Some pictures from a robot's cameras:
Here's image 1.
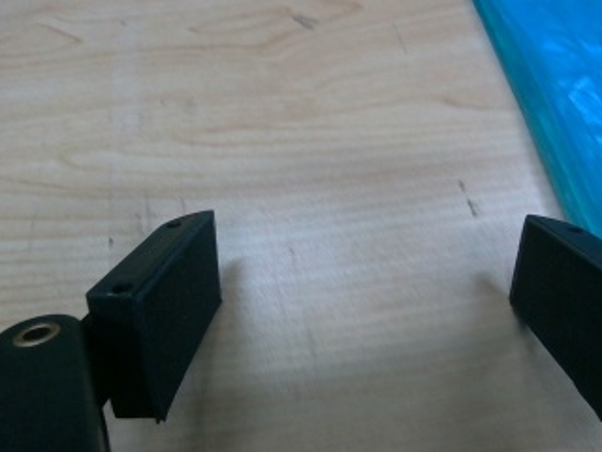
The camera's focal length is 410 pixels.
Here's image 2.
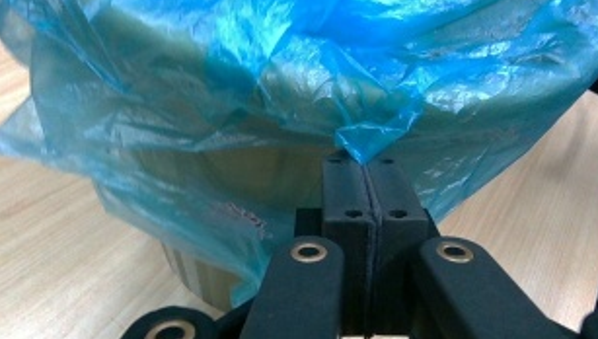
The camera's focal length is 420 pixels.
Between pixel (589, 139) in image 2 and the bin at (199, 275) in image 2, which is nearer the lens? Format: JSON {"estimate": "bin at (199, 275) in image 2"}
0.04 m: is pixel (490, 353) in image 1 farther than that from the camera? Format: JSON {"estimate": true}
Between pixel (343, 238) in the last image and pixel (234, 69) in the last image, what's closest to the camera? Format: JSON {"estimate": "pixel (343, 238) in the last image"}
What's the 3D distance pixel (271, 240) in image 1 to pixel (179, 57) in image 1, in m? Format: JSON {"estimate_m": 0.078}
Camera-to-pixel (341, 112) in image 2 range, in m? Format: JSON {"estimate_m": 0.099}
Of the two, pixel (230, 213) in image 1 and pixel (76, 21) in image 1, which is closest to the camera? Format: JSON {"estimate": "pixel (230, 213) in image 1"}
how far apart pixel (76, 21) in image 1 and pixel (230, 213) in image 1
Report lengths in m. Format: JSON {"estimate_m": 0.103}
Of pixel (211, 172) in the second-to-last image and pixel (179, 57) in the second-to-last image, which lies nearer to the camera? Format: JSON {"estimate": "pixel (211, 172) in the second-to-last image"}
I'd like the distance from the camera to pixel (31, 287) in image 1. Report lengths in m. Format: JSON {"estimate_m": 0.109}
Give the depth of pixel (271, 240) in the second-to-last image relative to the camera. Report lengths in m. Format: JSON {"estimate_m": 0.110}
